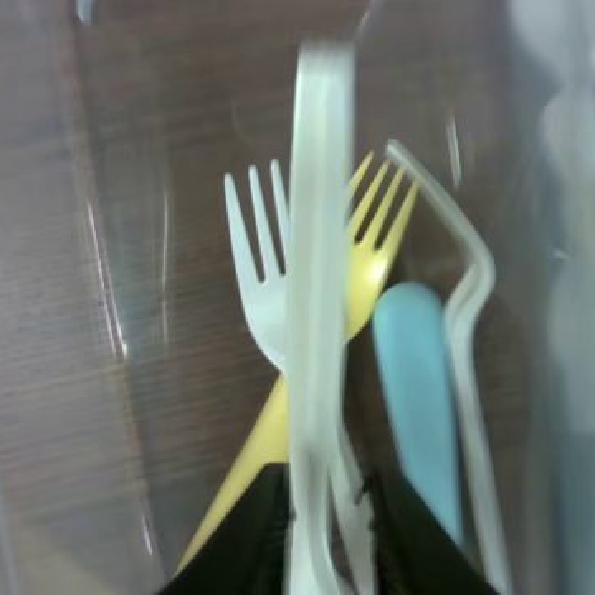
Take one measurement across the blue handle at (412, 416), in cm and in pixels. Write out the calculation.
Actual span ≈ 2.0 cm
Opposite edges: (390, 419), (454, 411)
Apparent span = √((454 - 390)² + (419 - 411)²) = 64 px
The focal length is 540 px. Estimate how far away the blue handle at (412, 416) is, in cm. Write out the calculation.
Distance = focal length × actual span / apparent span = 540 × 2.0 / 64 = 16.9 cm
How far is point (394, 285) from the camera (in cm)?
16.6
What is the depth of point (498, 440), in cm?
17.6
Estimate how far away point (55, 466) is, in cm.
16.4
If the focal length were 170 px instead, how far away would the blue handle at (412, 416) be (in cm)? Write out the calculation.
Distance = focal length × actual span / apparent span = 170 × 2.0 / 64 = 5.3 cm
